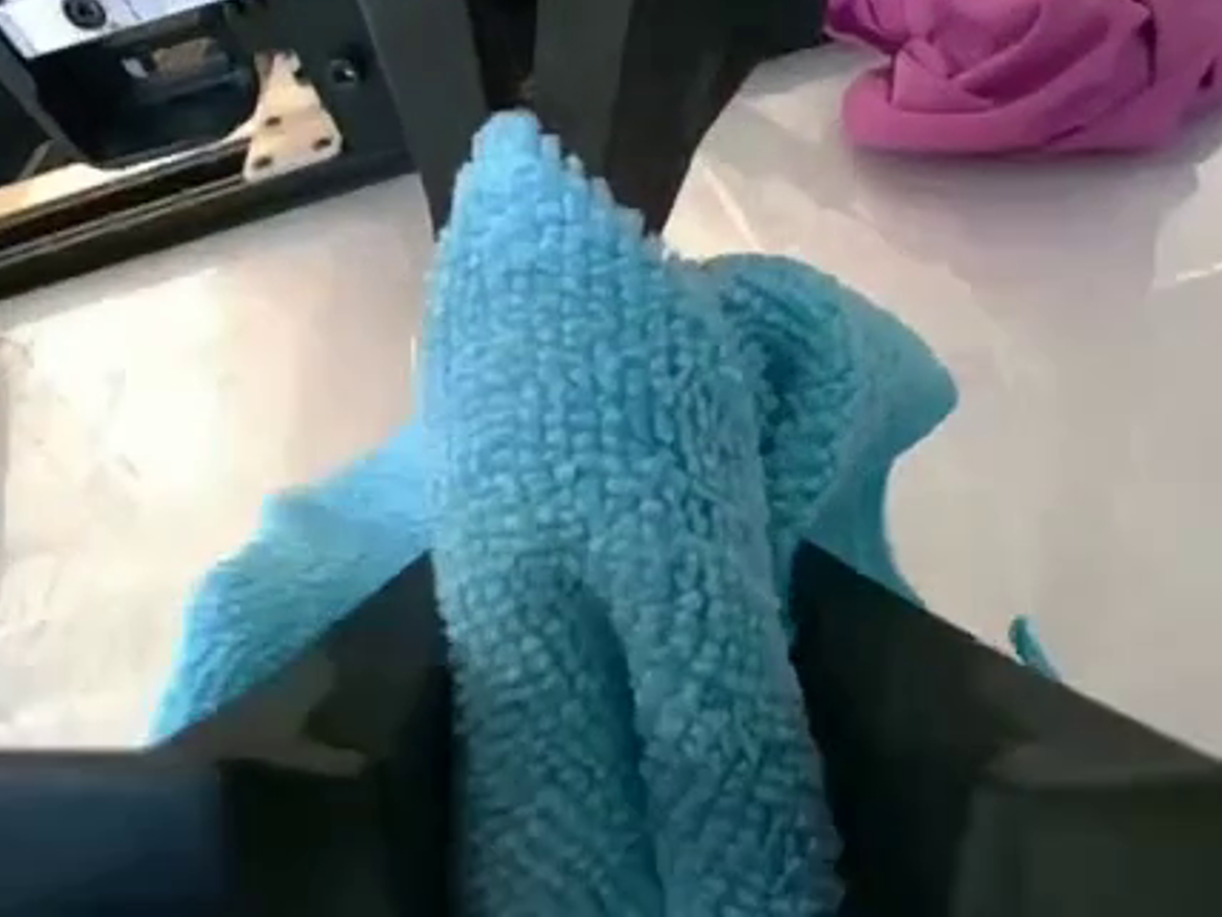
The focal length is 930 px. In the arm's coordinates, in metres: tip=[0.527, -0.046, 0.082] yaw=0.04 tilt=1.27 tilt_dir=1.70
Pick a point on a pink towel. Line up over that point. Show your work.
Pink towel: pixel (1066, 55)
Where the gripper would land: (628, 572)
Error right in the image ≈ 0.143 m
Error up in the image ≈ 0.214 m
Image right, in the arm's axes = (cos(yaw), sin(yaw)) = (cos(0.04), sin(0.04)) = (0.999, 0.040)
Image up, in the arm's axes = (-sin(yaw), cos(yaw)) = (-0.040, 0.999)
Move = error right × image right + error up × image up = 0.143 × (0.999, 0.040) + 0.214 × (-0.040, 0.999) = (0.134, 0.220) m
Target = tip + move = (0.527, -0.046) + (0.134, 0.220) = (0.661, 0.174) m
Distance to move = √(0.134² + 0.220²) = 0.258 m
Already lined up (within 0.02 m)? 0.258 ≥ 0.02, so no
